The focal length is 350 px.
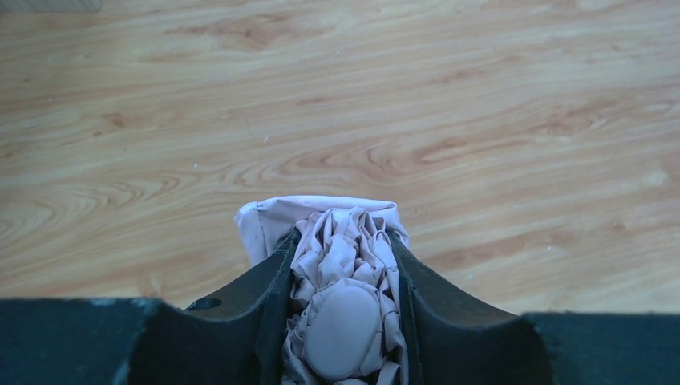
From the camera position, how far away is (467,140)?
31.1 centimetres

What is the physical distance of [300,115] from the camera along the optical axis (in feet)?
1.061

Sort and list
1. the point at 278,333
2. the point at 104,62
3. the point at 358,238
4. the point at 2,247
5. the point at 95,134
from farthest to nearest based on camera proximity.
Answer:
the point at 104,62 → the point at 95,134 → the point at 2,247 → the point at 358,238 → the point at 278,333

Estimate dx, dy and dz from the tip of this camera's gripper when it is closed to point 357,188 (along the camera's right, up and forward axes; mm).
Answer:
(11, 23, 141)

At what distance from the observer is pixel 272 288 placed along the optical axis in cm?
8.6

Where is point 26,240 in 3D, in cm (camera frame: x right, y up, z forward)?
(-25.2, -3.5, 27.0)

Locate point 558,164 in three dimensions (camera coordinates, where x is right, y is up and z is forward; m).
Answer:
(0.186, 0.027, 0.301)

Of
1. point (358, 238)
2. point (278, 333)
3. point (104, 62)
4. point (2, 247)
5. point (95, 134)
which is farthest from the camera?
point (104, 62)

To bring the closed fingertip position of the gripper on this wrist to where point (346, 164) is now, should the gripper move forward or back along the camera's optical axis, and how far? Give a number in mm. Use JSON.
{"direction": "forward", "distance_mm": 151}

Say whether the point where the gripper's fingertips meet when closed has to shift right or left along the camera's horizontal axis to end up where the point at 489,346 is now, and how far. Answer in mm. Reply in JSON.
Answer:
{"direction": "right", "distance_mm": 20}

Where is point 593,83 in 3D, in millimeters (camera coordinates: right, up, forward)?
(246, 112, 341)

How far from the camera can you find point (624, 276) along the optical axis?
258 mm

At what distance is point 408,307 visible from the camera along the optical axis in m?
0.084

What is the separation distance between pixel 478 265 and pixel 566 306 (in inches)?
2.65

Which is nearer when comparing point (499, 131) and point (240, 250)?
point (240, 250)

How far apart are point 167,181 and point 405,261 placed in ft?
0.829

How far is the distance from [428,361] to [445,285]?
3.1 centimetres

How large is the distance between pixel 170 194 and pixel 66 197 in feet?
0.286

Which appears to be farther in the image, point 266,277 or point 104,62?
point 104,62

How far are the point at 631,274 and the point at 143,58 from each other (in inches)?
18.91

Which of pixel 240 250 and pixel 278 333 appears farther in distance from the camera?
pixel 240 250

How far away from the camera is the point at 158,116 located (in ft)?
1.057

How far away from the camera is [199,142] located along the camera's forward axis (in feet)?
1.018

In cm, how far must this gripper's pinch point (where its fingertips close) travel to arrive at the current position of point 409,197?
14.8

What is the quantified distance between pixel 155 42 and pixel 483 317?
0.420 meters

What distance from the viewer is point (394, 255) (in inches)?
4.53

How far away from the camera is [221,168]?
0.299m
